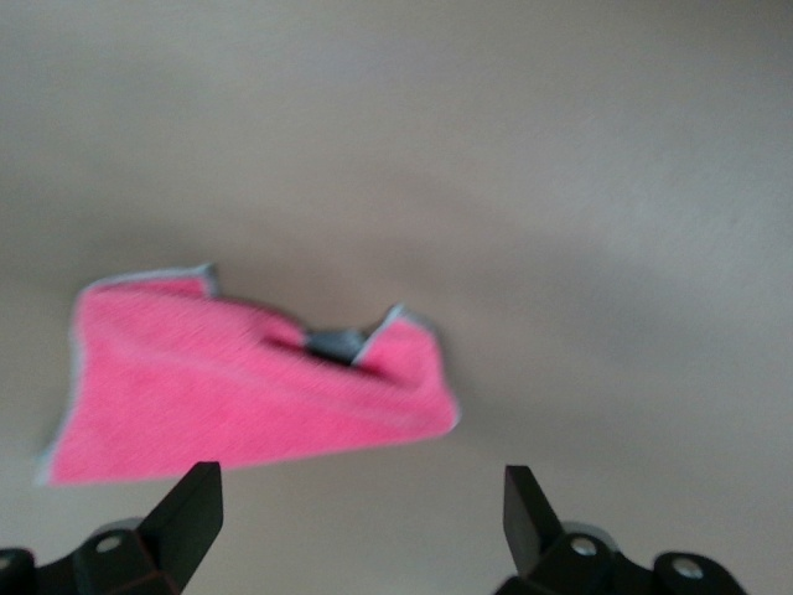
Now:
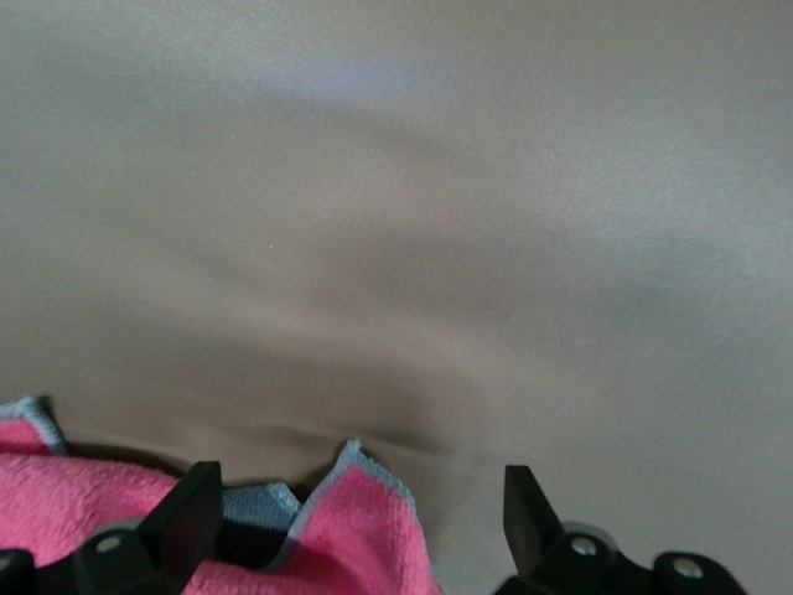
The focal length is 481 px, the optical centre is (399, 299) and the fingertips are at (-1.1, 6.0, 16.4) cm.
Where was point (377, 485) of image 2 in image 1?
[413, 326]
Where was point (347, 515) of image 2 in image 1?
[395, 342]
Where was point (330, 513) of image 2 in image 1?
[384, 341]
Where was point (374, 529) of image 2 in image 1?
[410, 350]
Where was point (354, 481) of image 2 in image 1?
[399, 325]
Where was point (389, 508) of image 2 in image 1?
[419, 339]
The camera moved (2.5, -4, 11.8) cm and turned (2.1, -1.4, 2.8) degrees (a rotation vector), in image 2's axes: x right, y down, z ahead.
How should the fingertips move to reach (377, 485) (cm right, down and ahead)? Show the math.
Match in image 1: (413, 326)
Lens distortion: small
Without the rotation = (413, 326) rotated by (-2.1, 1.4, -2.8) degrees = (427, 343)
Shift in y = 343 - 485 = -142 px
Pixels from centre = 343 - 299 = 44 px
Depth = (focal length * move down - pixels from centre * move ahead) / shift = (481 * (-4) - 44 * 11.8) / (-142) = (-1924 - 519.2) / (-142) = -2443.2 / (-142) = 17.2 cm
Right of the camera = (x - centre x) * depth / focal length = (377 - 399) * 17.2 / 481 = -0.8 cm
Down from the camera = (y - centre y) * depth / focal length = (485 - 299) * 17.2 / 481 = 6.7 cm
From the fingertips = (right, down, depth) - fingertips = (-0.8, 6.7, 17.2) - (-1.1, 6.0, 16.4) = (0.3, 0.7, 0.8) cm
Would the fingertips close on that exact spot? maybe
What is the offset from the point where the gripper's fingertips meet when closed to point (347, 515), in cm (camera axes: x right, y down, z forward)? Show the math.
Match in image 1: (395, 342)
Lens distortion: small
Without the rotation = (395, 342) rotated by (-2.1, 1.4, -2.8) degrees = (409, 360)
Shift in y = 360 - 515 = -155 px
Pixels from centre = 360 - 299 = 61 px
Depth = (focal length * move down - pixels from centre * move ahead) / shift = (481 * (-4) - 61 * 11.8) / (-155) = (-1924 - 719.8) / (-155) = -2643.8 / (-155) = 17.1 cm
Right of the camera = (x - centre x) * depth / focal length = (347 - 399) * 17.1 / 481 = -1.8 cm
Down from the camera = (y - centre y) * depth / focal length = (515 - 299) * 17.1 / 481 = 7.7 cm
From the fingertips = (right, down, depth) - fingertips = (-1.8, 7.7, 17.1) - (-1.1, 6.0, 16.4) = (-0.7, 1.7, 0.7) cm
Would the fingertips close on that exact spot? maybe
